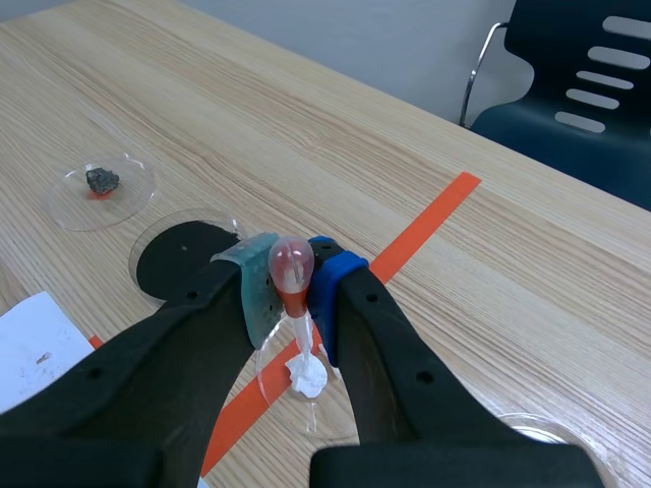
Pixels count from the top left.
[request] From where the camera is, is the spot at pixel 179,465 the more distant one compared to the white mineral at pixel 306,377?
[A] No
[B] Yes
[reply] A
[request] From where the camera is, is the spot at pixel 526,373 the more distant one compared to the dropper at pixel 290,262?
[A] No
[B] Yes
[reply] B
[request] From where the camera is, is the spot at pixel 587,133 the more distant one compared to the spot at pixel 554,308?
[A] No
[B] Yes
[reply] B
